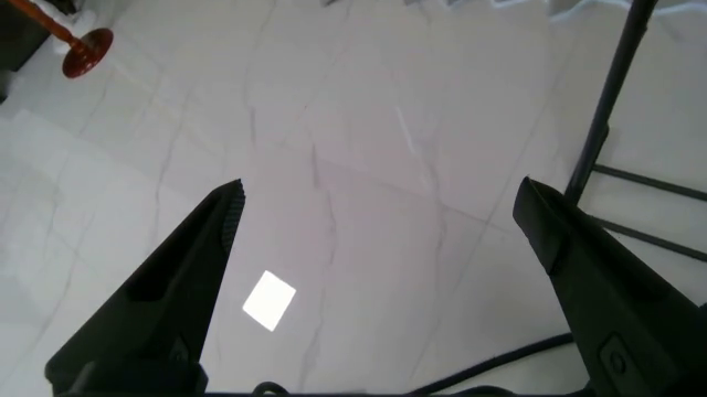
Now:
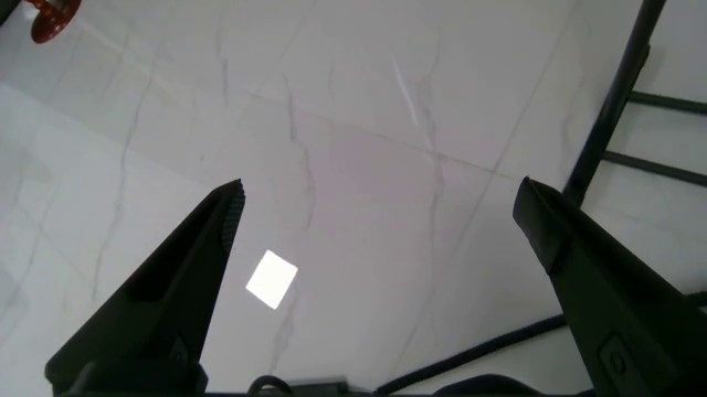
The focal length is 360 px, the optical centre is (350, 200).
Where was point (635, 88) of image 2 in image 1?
[598, 161]
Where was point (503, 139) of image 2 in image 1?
[494, 195]
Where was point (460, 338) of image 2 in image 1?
[460, 360]
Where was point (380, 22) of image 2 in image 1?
[391, 86]
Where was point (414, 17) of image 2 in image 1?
[421, 84]
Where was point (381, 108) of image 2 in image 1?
[393, 162]
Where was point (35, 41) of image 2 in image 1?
[67, 75]
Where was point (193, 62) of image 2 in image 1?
[223, 108]
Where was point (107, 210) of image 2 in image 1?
[142, 239]
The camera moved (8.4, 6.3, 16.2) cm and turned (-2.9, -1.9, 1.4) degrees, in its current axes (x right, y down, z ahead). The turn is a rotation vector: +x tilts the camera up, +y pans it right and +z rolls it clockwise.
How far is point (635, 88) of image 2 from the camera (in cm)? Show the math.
Match in image 1: (598, 161)
Lens distortion: small
Without the rotation = (598, 161) rotated by (2.9, 1.9, -1.4) degrees = (617, 135)
Parallax in y = 135 − 88 = 47 px
Pixels from centre = 135 − 200 = -65 px
Depth = (focal length × move down − pixels from centre × move ahead) / parallax = (360 × 6.3 − (-65) × 16.2) / 47 = (2268 − (-1053)) / 47 = 3321 / 47 = 70.7 cm
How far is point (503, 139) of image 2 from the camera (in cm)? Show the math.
Match in image 1: (494, 195)
Lens distortion: small
Without the rotation = (494, 195) rotated by (2.9, 1.9, -1.4) degrees = (508, 173)
Parallax in y = 173 − 139 = 34 px
Pixels from centre = 173 − 200 = -27 px
Depth = (focal length × move down − pixels from centre × move ahead) / parallax = (360 × 6.3 − (-27) × 16.2) / 34 = (2268 − (-437.4)) / 34 = 2705.4 / 34 = 79.6 cm
